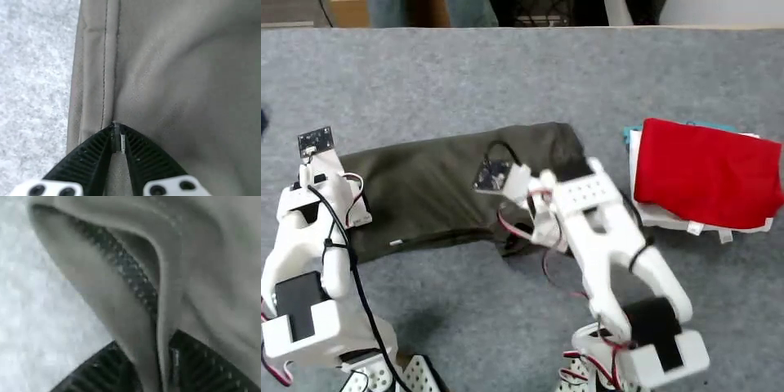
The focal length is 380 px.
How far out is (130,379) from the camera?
0.116 meters

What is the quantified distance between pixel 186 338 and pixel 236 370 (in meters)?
0.025

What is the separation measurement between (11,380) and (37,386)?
0.012 metres

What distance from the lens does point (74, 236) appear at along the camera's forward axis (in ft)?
0.450

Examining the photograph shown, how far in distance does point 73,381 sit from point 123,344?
24 millimetres

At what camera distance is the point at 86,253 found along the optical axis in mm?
137

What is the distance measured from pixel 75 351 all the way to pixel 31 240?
0.051 meters

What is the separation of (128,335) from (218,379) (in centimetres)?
3.6

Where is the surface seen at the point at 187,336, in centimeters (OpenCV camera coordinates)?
(2.0, 1.5, 12.9)

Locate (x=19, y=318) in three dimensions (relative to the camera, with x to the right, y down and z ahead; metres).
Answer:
(-0.045, 0.010, 0.164)

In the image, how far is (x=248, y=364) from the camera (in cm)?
14.9

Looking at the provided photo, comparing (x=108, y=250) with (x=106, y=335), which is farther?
(x=106, y=335)

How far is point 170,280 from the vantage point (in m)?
0.132

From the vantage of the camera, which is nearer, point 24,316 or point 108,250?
point 108,250

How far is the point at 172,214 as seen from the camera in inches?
5.19

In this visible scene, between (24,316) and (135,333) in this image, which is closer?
(135,333)

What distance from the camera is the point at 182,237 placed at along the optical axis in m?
0.134

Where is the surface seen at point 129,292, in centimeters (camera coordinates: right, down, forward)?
(0.0, -0.1, 13.6)

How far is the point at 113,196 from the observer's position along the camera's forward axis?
0.128m

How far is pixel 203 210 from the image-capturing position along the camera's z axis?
12.9 centimetres

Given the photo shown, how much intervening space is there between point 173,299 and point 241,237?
3.3cm
